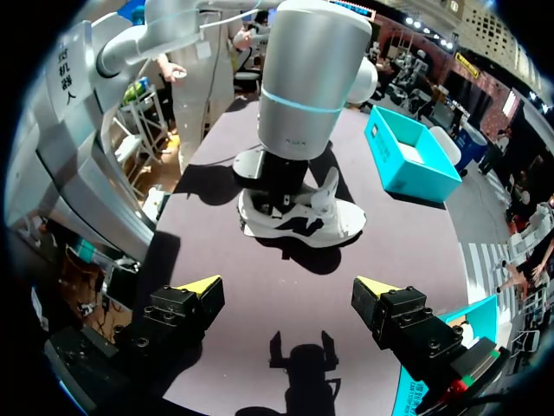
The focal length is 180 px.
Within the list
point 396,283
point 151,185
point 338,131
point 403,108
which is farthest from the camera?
point 403,108

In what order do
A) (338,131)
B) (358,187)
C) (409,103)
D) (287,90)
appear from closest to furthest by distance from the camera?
(287,90) → (358,187) → (338,131) → (409,103)

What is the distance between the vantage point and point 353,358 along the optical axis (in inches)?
10.84

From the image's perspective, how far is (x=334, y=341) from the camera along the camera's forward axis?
0.299 meters

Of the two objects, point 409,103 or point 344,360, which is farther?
point 409,103

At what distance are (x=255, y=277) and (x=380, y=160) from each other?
0.545 meters

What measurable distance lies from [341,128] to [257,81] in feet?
7.683

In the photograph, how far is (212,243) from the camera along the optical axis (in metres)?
0.390

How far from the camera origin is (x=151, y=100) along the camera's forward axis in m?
1.388

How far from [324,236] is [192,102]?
959 millimetres

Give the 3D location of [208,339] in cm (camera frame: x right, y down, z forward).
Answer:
(-16.3, 25.3, 27.5)

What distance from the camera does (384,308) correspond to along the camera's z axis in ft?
0.225

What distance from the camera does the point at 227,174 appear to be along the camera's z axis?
1.664 ft

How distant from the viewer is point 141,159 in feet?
4.841

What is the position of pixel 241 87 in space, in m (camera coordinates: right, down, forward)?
(-0.820, -2.142, 2.491)

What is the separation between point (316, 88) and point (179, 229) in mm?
426

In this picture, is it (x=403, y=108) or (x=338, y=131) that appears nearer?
(x=338, y=131)

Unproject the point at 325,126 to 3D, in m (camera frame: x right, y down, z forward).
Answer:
(0.039, -0.094, 0.182)

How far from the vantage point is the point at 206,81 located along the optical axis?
2.350 ft

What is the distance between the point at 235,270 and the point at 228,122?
0.605m

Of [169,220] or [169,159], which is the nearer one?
[169,220]

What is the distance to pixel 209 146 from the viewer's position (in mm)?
576

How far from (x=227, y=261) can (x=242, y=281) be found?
57 mm
